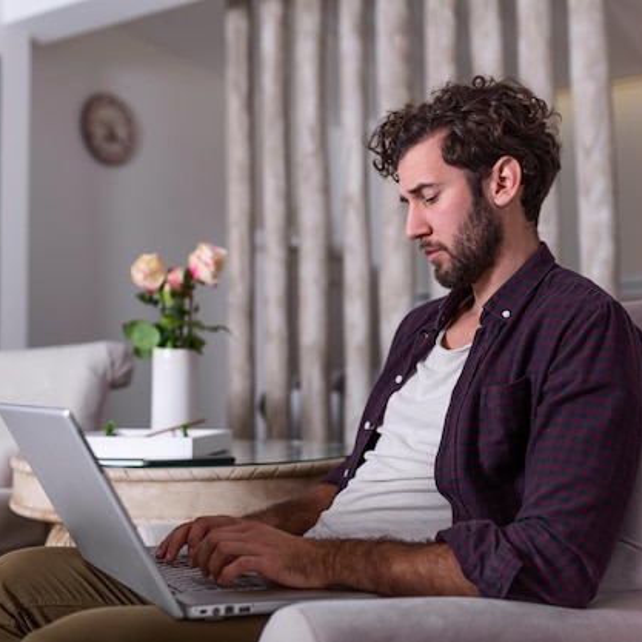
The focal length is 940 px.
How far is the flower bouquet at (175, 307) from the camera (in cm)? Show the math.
Opposite edges: (198, 243), (198, 353)
Real span ≈ 28.7 cm
Span in the image = 353 - 243 = 110 px
Depth = focal length × real span / span in the image = 940 × 28.7 / 110 = 245.3 cm
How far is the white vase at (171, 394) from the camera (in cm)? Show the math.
Opposite edges: (173, 348), (173, 426)
Real span ≈ 20.0 cm
Span in the image = 426 - 348 = 78 px
Depth = focal length × real span / span in the image = 940 × 20.0 / 78 = 241.0 cm
